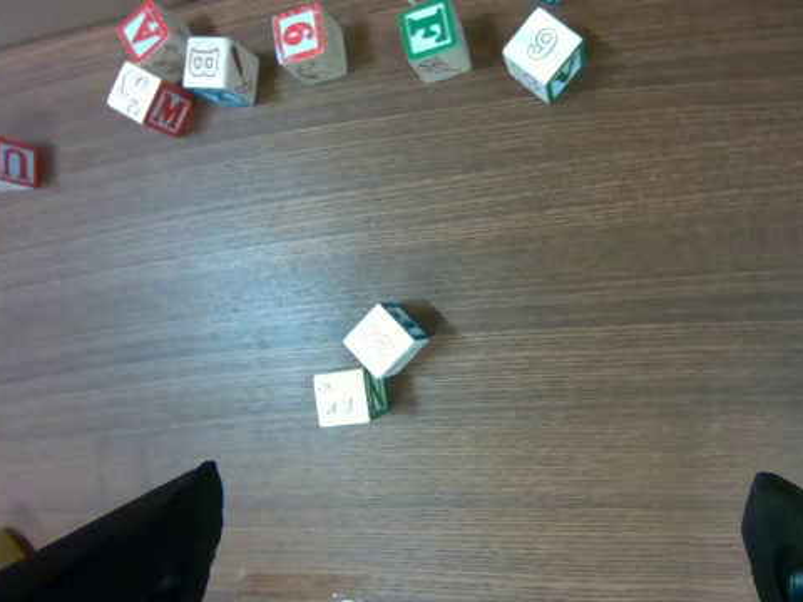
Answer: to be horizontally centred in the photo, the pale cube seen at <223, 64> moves right.
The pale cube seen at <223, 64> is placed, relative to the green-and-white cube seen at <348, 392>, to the left in this shot.
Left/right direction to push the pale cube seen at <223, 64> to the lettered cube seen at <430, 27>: right.
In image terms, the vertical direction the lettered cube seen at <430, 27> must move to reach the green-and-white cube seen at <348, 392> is down.
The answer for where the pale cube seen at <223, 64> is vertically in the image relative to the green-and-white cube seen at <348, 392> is up.
